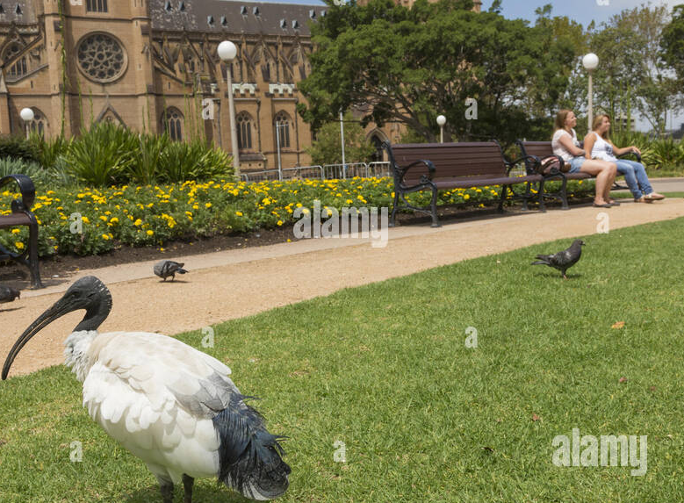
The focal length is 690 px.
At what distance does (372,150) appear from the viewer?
222 ft

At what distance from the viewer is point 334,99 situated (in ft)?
146

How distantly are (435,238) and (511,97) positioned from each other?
131ft

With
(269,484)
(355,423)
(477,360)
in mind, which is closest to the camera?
(269,484)

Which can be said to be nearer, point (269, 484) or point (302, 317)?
point (269, 484)

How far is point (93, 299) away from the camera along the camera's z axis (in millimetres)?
2835

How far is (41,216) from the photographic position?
347 inches

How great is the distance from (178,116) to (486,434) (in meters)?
65.7

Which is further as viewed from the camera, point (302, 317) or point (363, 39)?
point (363, 39)

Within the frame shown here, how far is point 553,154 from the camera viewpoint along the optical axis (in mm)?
13846

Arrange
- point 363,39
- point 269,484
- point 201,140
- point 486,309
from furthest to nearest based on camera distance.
point 363,39
point 201,140
point 486,309
point 269,484

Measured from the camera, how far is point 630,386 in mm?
3801

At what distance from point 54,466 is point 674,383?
3239 mm

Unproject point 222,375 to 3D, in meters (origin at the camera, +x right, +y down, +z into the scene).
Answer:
(-0.44, 0.46, 2.56)

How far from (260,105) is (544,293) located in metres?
73.4

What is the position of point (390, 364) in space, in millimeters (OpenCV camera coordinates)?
(303, 711, 4327)

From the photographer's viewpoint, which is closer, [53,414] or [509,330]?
[53,414]

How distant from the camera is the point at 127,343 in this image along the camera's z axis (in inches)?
101

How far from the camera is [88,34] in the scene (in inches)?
2404

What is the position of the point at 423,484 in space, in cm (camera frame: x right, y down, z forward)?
(34, 98, 289)

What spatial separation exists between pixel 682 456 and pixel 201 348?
9.94ft

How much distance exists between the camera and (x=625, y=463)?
3.02m

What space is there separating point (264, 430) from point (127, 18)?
6652 centimetres
